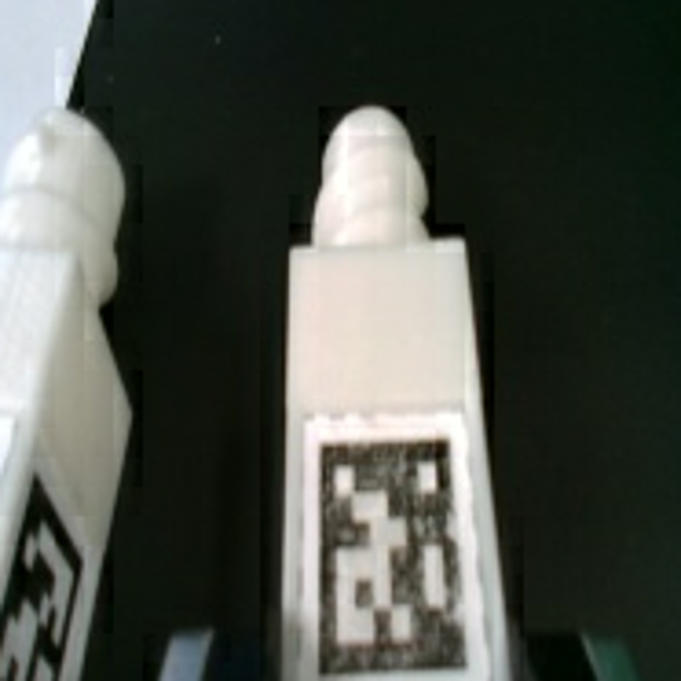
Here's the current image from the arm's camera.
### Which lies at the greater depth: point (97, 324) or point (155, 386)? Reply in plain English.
point (155, 386)

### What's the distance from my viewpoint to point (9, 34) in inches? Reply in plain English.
Maybe 6.5 in.

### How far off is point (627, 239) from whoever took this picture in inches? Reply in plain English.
5.4 in.

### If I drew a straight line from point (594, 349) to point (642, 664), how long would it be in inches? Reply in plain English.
Approximately 1.5 in.

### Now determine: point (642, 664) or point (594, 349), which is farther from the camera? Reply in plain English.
Looks like point (594, 349).

